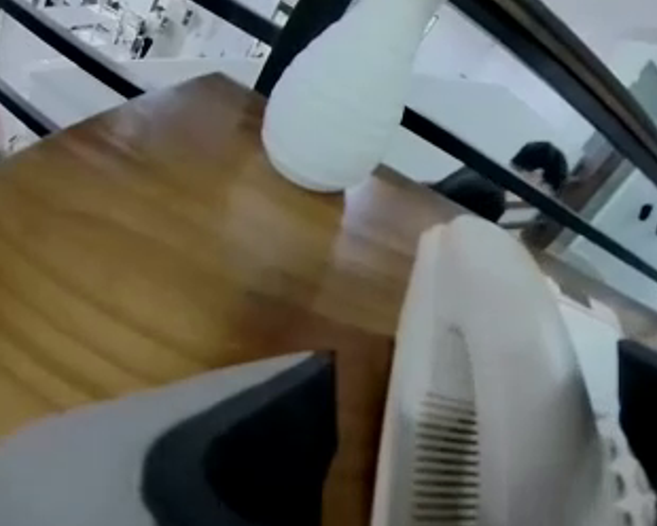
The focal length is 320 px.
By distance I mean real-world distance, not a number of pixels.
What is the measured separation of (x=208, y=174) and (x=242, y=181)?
0.025m

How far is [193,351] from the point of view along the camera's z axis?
14.8 cm

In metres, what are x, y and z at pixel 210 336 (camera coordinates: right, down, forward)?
(-0.054, 0.033, 0.156)

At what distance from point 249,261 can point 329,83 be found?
0.133 metres

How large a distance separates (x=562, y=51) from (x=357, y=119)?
0.340 metres

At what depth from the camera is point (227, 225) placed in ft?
0.682

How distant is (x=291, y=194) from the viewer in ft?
0.854

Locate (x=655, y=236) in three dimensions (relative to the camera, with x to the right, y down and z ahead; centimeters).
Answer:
(369.7, -12.2, 240.1)

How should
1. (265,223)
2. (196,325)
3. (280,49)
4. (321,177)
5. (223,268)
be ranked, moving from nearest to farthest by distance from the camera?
1. (196,325)
2. (223,268)
3. (265,223)
4. (321,177)
5. (280,49)

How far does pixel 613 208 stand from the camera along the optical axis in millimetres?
3006

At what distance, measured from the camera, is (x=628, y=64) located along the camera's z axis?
1811mm

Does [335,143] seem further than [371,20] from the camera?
Yes

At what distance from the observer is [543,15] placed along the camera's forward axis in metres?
0.271

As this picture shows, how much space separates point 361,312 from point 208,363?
9.3cm

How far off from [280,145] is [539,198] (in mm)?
466

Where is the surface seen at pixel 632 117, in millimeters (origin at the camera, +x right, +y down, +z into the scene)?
(466, -222, 311)

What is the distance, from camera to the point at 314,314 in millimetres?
190

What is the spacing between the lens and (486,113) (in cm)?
174.6

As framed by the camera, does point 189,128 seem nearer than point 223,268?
No

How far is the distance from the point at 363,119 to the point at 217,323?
0.562 ft

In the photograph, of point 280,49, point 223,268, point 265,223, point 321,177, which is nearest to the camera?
point 223,268

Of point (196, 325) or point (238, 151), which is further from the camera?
point (238, 151)

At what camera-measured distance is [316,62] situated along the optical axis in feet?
0.700
